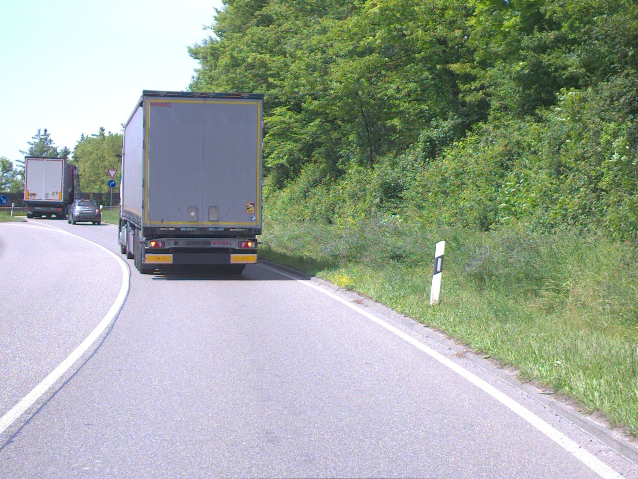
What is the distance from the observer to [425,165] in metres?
37.3

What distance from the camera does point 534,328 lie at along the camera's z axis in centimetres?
1551

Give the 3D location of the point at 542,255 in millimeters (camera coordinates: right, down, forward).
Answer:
(3515, 252, 21471)

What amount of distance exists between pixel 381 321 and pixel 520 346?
5443 millimetres

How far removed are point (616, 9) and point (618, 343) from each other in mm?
11929

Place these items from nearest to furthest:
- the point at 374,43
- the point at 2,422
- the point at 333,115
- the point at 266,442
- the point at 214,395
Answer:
1. the point at 266,442
2. the point at 2,422
3. the point at 214,395
4. the point at 374,43
5. the point at 333,115

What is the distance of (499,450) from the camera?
8.69 metres

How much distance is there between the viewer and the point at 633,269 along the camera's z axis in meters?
18.9

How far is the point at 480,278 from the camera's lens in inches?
936

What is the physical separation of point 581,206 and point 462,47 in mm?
14840

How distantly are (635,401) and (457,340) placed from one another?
5.84 metres

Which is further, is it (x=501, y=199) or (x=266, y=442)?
(x=501, y=199)

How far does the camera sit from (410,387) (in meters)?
11.7

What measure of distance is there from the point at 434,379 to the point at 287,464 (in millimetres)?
4299

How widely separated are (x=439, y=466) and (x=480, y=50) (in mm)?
28013

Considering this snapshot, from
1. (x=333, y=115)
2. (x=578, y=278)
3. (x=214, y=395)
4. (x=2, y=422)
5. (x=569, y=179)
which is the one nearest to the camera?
(x=2, y=422)

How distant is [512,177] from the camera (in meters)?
29.9

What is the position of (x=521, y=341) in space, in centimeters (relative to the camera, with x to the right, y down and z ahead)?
(203, 102, 1369)

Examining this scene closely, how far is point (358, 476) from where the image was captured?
26.0ft

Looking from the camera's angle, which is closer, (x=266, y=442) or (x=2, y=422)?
(x=266, y=442)

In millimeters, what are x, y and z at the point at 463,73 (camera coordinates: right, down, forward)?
(4143, -4742, 39230)

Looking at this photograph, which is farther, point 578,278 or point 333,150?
point 333,150

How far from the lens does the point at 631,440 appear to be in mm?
8642
